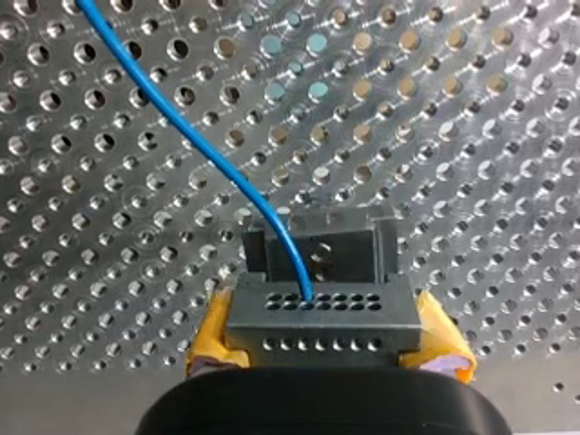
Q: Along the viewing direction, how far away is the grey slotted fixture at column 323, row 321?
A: approx. 4.5 inches
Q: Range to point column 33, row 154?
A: approx. 10.4 inches
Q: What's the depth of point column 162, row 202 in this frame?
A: approx. 10.8 inches
